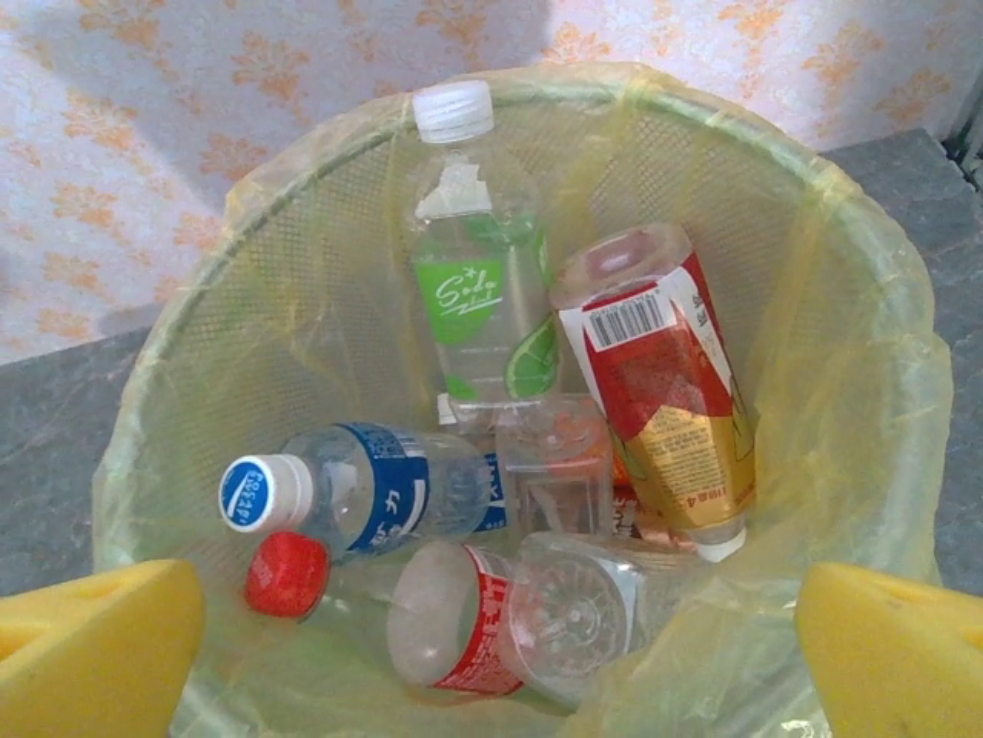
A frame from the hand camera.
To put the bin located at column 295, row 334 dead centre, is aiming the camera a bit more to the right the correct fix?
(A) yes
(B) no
B
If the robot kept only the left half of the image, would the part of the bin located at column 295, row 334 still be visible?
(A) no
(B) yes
B
